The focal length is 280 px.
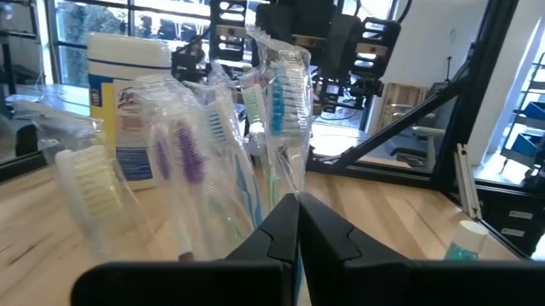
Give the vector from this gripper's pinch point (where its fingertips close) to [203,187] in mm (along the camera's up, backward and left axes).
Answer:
(4, -18, 43)

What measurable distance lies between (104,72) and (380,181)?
1.745 ft

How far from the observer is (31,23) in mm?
3483

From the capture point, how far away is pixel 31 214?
1.053ft

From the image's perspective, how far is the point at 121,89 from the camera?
0.356m

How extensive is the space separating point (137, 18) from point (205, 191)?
16.572 feet

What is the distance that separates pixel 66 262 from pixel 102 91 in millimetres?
210

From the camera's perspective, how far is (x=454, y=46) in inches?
154.03

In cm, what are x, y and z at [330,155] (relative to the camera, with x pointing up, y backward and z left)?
(0.1, -63.2, -12.9)

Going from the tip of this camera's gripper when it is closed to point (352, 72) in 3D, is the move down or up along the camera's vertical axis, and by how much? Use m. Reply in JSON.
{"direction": "up", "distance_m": 0.105}

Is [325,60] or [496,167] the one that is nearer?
[325,60]

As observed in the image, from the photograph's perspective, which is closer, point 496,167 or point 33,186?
point 33,186

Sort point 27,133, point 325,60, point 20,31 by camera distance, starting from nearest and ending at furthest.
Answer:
point 325,60, point 27,133, point 20,31

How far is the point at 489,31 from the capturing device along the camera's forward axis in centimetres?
49.5

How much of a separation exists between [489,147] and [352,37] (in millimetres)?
4801

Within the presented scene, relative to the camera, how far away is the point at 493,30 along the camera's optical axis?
19.35 inches

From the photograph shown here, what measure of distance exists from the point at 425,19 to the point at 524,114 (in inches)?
75.90

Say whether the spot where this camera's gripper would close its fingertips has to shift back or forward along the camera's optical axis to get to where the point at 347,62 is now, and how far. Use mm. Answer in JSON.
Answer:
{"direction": "forward", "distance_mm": 153}

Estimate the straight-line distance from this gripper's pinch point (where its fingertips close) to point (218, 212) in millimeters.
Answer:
41

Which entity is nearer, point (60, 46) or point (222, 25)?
point (222, 25)

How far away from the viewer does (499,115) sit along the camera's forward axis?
378.1cm

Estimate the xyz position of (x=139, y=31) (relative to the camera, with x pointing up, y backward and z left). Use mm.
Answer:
(1947, -4266, 2104)

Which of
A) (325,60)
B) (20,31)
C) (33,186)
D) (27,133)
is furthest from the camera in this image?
(20,31)

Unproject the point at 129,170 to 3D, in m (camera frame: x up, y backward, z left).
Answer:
(-0.021, -0.392, 0.206)

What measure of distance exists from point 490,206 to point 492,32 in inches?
13.68

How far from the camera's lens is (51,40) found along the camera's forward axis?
4.341 m

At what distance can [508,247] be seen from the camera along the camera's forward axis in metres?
0.402
